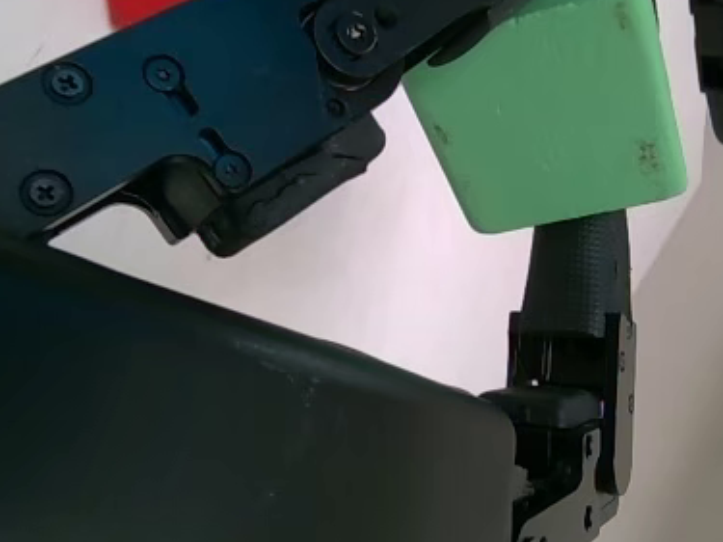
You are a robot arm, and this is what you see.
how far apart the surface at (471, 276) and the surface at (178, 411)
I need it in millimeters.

447 mm.

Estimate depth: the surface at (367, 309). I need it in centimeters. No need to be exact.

42 cm.

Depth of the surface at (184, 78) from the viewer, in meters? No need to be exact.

0.08 m.

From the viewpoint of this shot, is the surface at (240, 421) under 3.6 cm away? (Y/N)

N.

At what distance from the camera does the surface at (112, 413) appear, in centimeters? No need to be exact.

6 cm.

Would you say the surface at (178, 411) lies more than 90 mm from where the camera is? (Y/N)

N.

